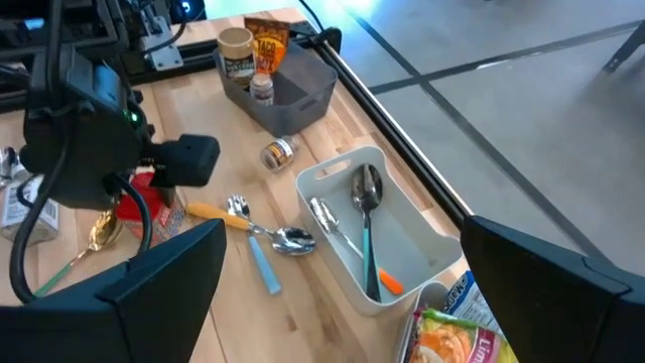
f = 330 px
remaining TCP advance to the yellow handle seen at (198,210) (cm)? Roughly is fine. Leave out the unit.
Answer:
32
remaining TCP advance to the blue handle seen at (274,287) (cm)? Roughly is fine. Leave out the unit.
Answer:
23
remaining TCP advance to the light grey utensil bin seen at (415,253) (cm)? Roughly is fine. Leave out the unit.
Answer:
29
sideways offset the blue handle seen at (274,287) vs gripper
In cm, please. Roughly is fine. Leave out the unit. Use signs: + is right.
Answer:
-7
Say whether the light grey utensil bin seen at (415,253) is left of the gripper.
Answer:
no
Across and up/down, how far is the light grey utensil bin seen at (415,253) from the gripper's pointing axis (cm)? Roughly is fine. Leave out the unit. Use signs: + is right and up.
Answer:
(12, -20)
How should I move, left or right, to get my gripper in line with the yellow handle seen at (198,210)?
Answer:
left
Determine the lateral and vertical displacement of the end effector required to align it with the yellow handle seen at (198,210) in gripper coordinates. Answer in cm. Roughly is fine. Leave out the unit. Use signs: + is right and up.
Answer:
(-18, -15)
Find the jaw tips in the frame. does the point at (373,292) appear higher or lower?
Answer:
lower
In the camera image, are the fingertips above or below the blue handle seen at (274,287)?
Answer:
above
